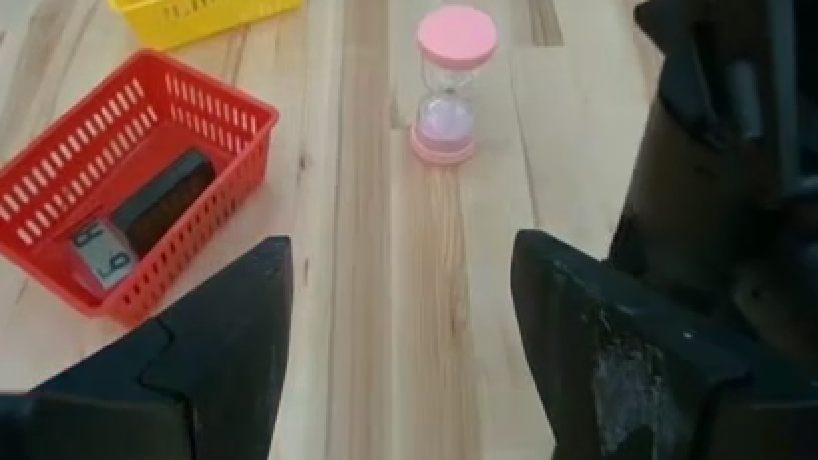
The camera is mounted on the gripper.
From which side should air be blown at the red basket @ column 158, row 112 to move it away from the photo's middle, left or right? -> right
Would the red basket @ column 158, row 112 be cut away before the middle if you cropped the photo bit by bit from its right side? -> no
